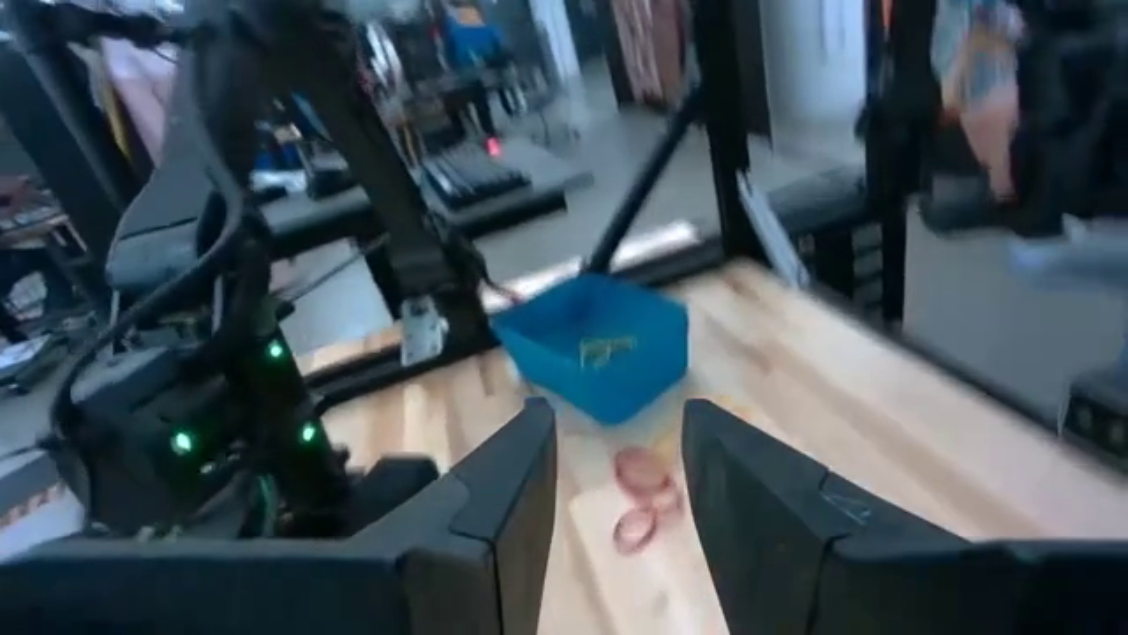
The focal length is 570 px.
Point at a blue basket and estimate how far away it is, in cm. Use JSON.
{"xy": [593, 337], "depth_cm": 64.8}
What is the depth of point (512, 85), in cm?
460.0
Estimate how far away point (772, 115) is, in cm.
398.9
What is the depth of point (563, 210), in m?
1.061
